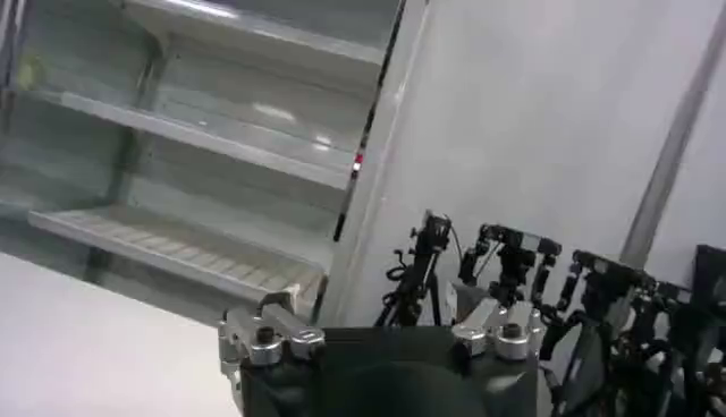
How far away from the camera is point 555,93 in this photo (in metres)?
1.46

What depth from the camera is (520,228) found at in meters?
1.52

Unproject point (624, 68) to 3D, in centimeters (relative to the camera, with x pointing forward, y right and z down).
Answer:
(143.0, 98.9, -56.6)

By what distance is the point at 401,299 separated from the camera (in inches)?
41.57

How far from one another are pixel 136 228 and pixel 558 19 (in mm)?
1717

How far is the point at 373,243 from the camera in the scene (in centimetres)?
149.3

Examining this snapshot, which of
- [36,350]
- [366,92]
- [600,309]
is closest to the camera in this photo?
[36,350]

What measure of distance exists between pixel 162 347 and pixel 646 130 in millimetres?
1735

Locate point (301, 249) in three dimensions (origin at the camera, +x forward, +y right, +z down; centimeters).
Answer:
(140.1, -24.7, 12.7)

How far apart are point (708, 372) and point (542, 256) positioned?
51.3 centimetres

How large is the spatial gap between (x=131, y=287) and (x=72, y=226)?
421 mm

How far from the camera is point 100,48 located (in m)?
1.18

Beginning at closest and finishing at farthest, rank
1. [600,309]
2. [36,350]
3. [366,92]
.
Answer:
1. [36,350]
2. [600,309]
3. [366,92]

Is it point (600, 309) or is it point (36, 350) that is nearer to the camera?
point (36, 350)

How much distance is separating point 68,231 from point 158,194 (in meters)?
0.38

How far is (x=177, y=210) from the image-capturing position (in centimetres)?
144.7

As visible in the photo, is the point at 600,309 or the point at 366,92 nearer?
the point at 600,309

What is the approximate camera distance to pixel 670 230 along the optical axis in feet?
4.88

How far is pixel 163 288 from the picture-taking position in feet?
4.70

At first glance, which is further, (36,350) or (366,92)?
(366,92)

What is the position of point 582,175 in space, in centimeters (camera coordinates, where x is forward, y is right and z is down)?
(148.8, 85.7, -16.2)

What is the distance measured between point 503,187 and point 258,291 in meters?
1.02

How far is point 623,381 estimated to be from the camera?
105.7cm
